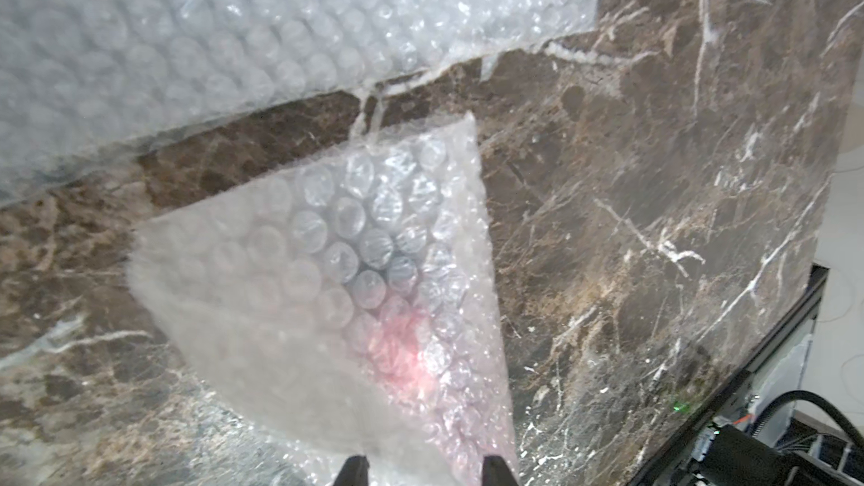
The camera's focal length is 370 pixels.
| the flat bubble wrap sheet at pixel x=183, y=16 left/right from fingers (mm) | 70 left |
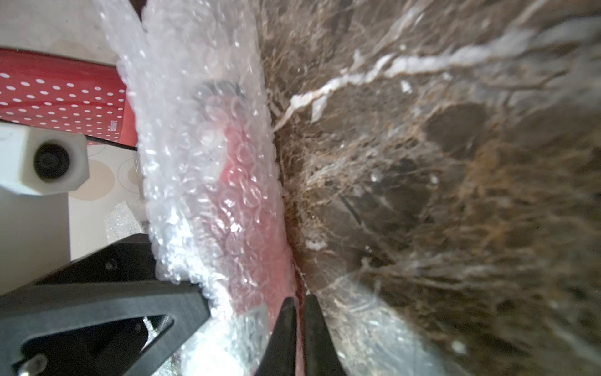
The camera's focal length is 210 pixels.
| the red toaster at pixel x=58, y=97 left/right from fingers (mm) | 308 left |
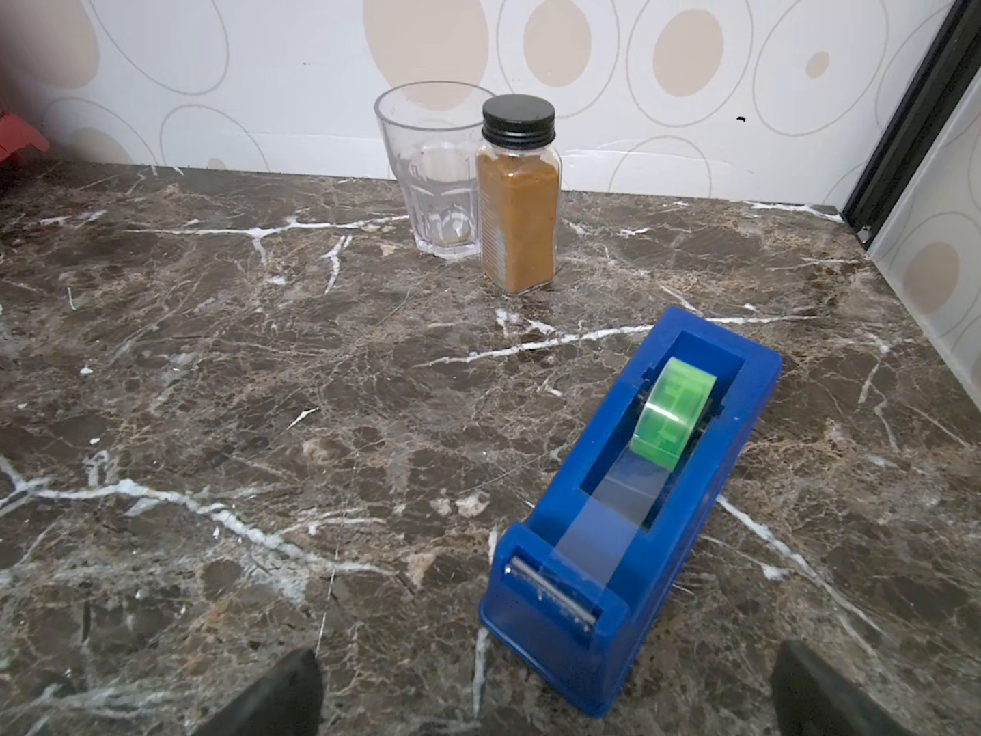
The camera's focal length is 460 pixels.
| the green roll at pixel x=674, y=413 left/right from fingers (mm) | 47 right |
